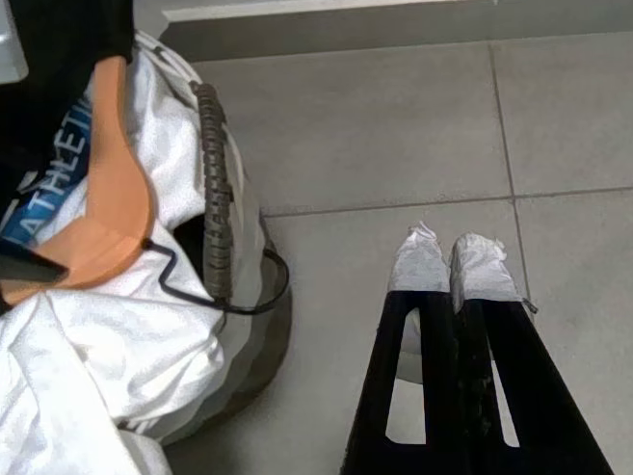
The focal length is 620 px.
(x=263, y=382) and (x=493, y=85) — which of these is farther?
(x=493, y=85)

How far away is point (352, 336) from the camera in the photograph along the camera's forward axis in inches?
28.12

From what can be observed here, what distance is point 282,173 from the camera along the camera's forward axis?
31.60 inches

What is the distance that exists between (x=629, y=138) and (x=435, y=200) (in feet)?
0.85

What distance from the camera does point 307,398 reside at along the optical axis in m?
0.70

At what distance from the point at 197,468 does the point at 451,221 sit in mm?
404

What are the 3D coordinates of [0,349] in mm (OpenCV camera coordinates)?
(-181, 65, 382)

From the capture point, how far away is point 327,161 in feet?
2.63

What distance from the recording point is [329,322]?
725 millimetres

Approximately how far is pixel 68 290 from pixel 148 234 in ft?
0.18

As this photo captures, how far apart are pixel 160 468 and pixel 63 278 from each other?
12.7 centimetres

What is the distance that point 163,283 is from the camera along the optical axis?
1.222ft

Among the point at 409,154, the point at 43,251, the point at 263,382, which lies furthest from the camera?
the point at 409,154

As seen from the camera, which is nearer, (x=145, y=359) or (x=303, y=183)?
(x=145, y=359)

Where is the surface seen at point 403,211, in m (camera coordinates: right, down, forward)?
(0.108, -0.033, 0.761)

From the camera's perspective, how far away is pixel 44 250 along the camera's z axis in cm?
40.3

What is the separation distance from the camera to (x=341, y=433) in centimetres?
67.3

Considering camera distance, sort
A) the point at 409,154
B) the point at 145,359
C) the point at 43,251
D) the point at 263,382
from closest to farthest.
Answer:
the point at 145,359, the point at 43,251, the point at 263,382, the point at 409,154

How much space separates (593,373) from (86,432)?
1.755 feet

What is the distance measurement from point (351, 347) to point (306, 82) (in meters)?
0.36

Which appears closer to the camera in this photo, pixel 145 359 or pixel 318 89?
pixel 145 359

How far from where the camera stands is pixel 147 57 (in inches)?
17.90

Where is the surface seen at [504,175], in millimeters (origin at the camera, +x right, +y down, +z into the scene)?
(235, -78, 759)
